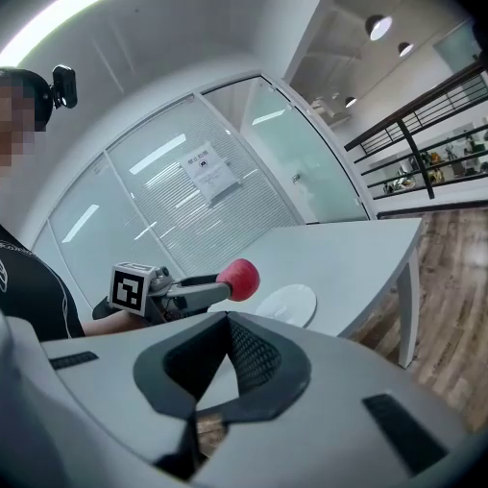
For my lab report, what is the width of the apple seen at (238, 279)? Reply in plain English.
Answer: Width-wise, the apple seen at (238, 279) comes in at 2.1in.
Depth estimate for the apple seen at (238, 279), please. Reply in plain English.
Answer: The scene depth at the apple seen at (238, 279) is 8.8in.
